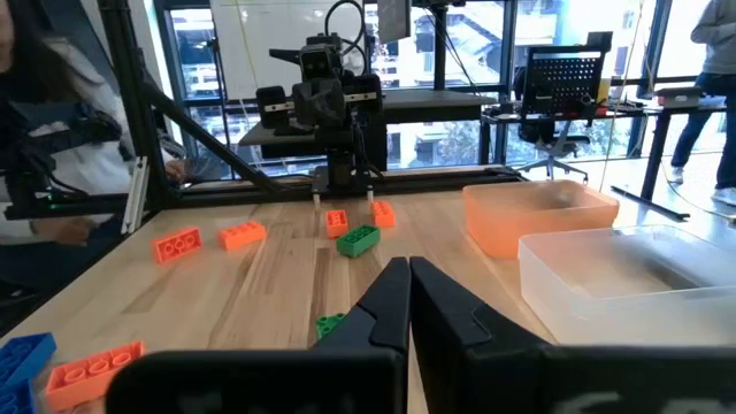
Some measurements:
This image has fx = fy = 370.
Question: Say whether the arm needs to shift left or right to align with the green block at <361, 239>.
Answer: left

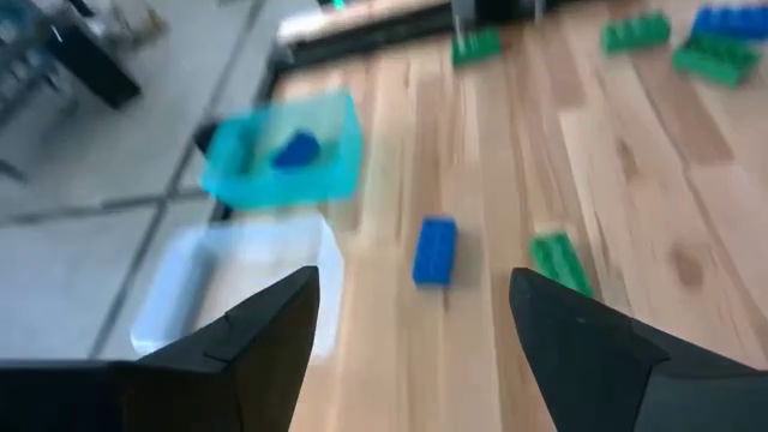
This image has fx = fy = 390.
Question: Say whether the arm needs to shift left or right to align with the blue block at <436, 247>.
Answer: right

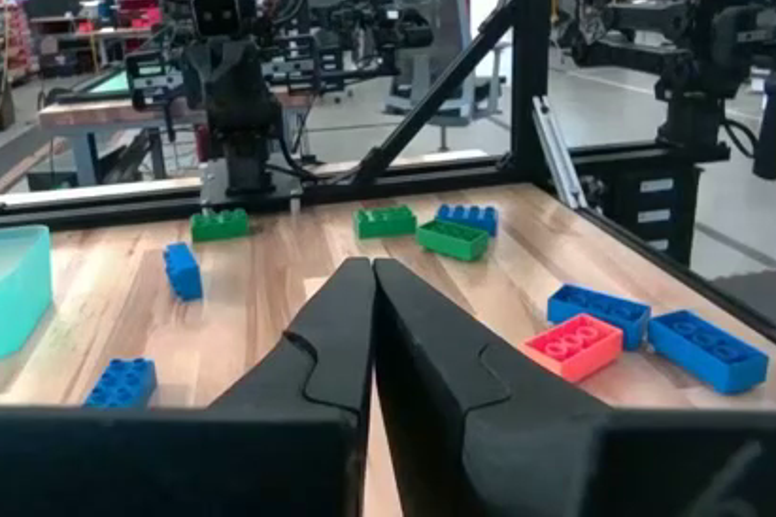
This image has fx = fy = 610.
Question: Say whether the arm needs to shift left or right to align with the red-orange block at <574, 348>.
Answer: right

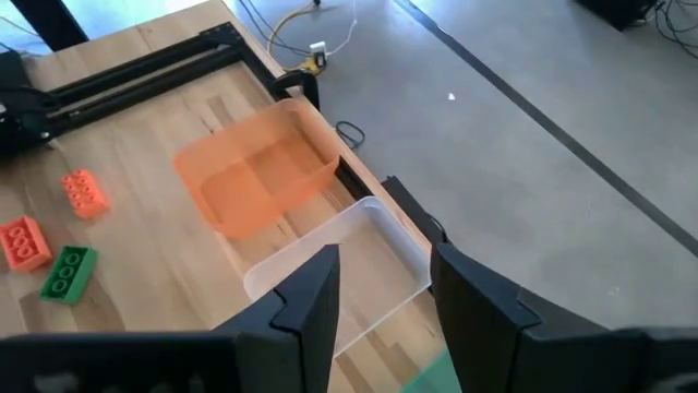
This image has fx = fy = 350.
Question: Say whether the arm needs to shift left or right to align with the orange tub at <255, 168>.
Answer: left

